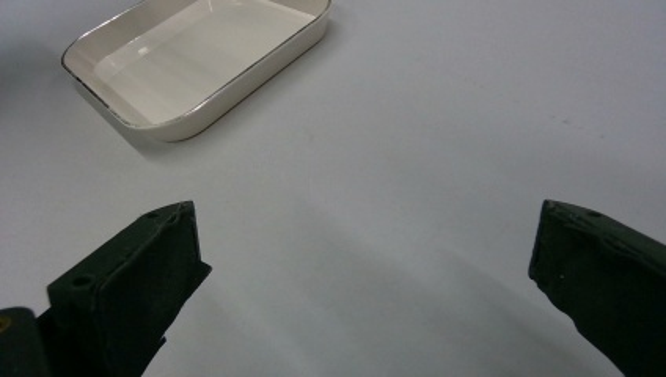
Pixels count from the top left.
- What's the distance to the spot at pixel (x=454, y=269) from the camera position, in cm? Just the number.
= 12.2
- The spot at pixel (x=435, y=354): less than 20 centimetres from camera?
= yes
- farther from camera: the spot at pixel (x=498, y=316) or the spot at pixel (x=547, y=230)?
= spot at pixel (x=498, y=316)
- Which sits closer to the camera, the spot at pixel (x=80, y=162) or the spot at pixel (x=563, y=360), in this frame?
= spot at pixel (x=563, y=360)
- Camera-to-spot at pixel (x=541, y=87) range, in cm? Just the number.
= 16.6
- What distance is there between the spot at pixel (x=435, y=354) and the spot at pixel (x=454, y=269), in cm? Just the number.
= 3.0
